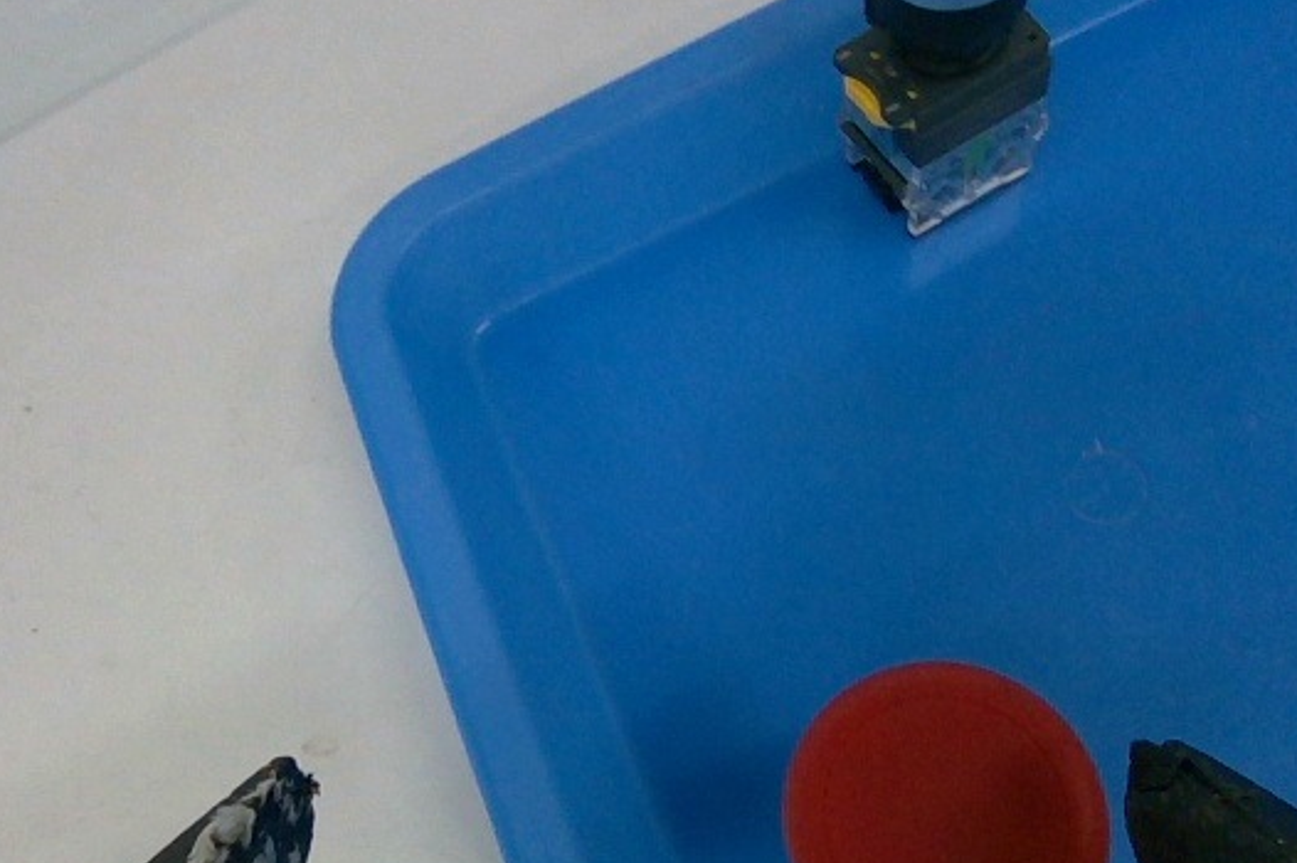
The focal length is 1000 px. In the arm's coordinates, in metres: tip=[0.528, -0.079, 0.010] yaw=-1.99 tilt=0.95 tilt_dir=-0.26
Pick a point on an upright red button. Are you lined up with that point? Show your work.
Upright red button: pixel (948, 822)
Going straight down, the gripper lands at: (762, 813)
Offset right in the picture: about 0.022 m
Offset up in the picture: about -0.002 m
Picture right, in the arm's axes = (cos(yaw), sin(yaw)) = (cos(-1.99), sin(-1.99)) = (-0.407, -0.913)
Picture up, in the arm's axes = (-sin(yaw), cos(yaw)) = (0.913, -0.407)
Move = offset right * picture right + offset up * picture up = 0.022 * (-0.407, -0.913) + (-0.002) * (0.913, -0.407) = (-0.011, -0.019) m
Target = tip + move = (0.528, -0.079) + (-0.011, -0.019) = (0.517, -0.098) m
Length of the move = sqrt((-0.011)^2 + (-0.019)^2) = 0.022 m
Lined up (within 0.02 m)? 0.022 >= 0.02, so no
